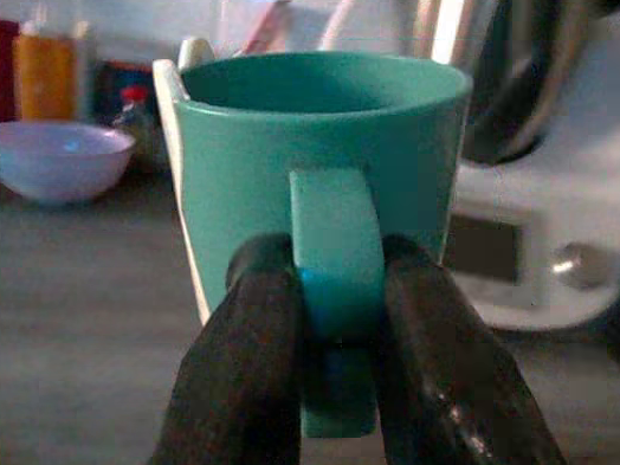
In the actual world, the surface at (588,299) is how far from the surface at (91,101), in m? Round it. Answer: approx. 0.57 m
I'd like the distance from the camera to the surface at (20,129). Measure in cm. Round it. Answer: approx. 51 cm
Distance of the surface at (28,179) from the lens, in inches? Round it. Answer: approx. 18 in
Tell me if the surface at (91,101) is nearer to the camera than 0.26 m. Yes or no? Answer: no
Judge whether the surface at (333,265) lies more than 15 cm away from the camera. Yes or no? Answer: no
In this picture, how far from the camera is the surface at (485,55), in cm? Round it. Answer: approx. 37 cm
